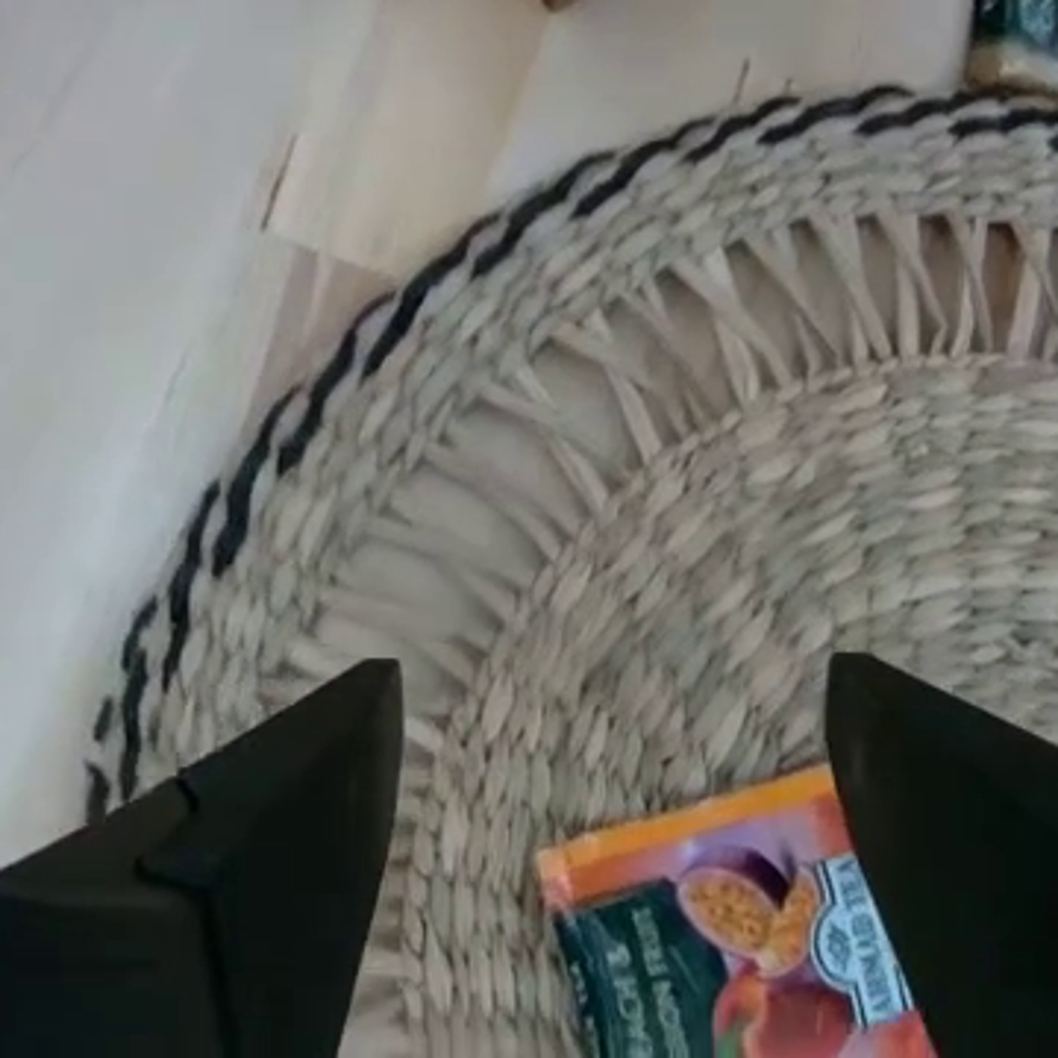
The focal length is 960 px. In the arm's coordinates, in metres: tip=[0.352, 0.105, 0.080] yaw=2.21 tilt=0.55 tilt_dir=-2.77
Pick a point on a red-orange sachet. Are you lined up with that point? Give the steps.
Red-orange sachet: pixel (742, 947)
Where the gripper would land: (525, 709)
Gap right in the picture ≈ 0.041 m
Gap up in the picture ≈ -0.045 m
Picture right, in the arm's axes = (cos(yaw), sin(yaw)) = (cos(2.21), sin(2.21)) = (-0.597, 0.803)
Picture up, in the arm's axes = (-sin(yaw), cos(yaw)) = (-0.803, -0.597)
Move = gap right × picture right + gap up × picture up = 0.041 × (-0.597, 0.803) + (-0.045) × (-0.803, -0.597) = (0.012, 0.060) m
New position = tip + move = (0.352, 0.105) + (0.012, 0.060) = (0.364, 0.165) m
Length of the move = √(0.012² + 0.060²) = 0.061 m
Lined up (within 0.02 m)? 0.061 ≥ 0.02, so no
